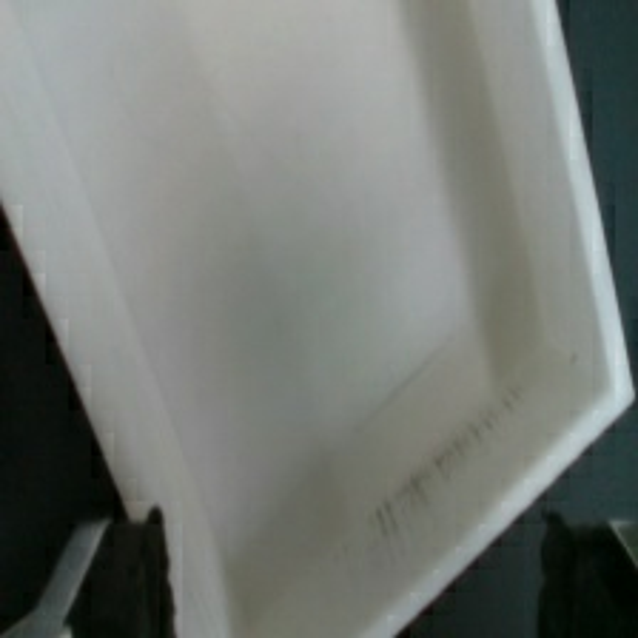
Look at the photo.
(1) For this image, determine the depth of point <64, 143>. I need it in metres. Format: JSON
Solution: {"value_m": 0.104}
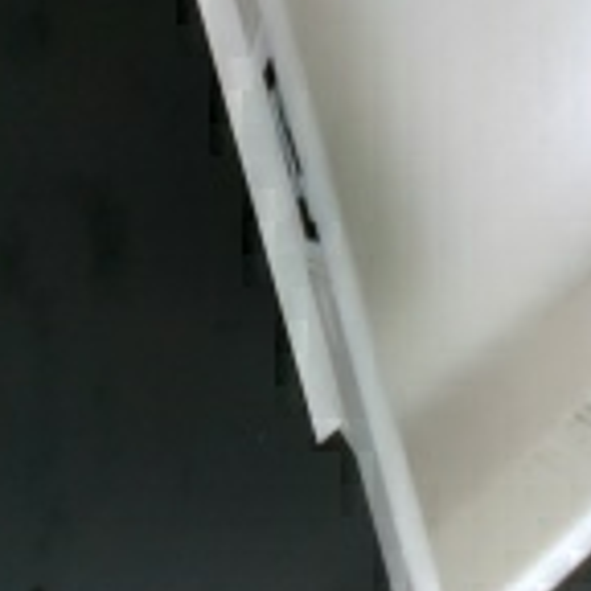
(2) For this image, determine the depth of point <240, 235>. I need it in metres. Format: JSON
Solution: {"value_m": 0.224}
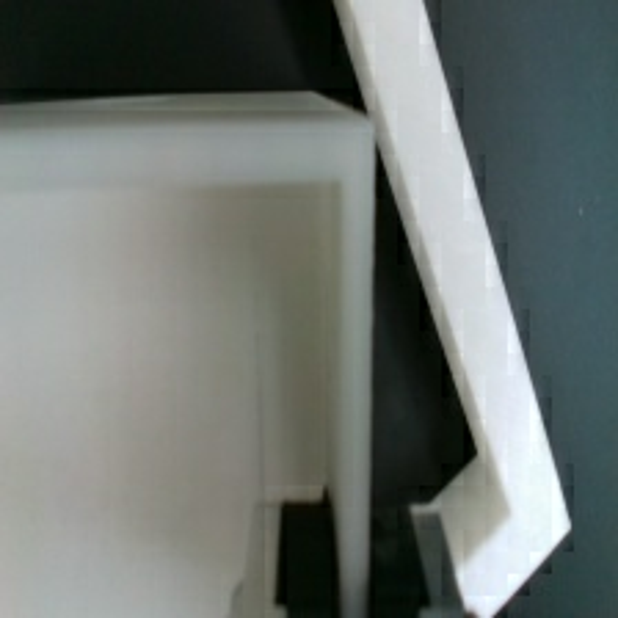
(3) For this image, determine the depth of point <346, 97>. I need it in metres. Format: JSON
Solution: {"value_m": 0.169}
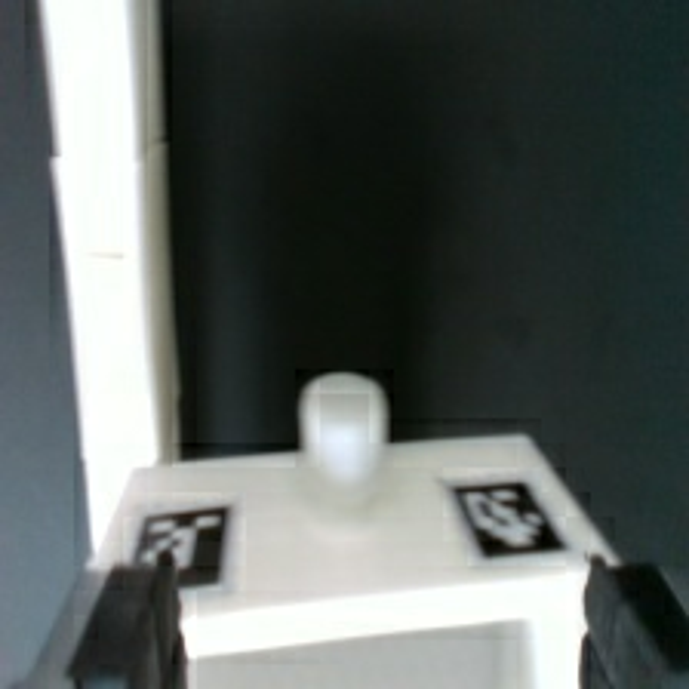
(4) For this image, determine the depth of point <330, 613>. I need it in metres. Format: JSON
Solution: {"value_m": 0.097}
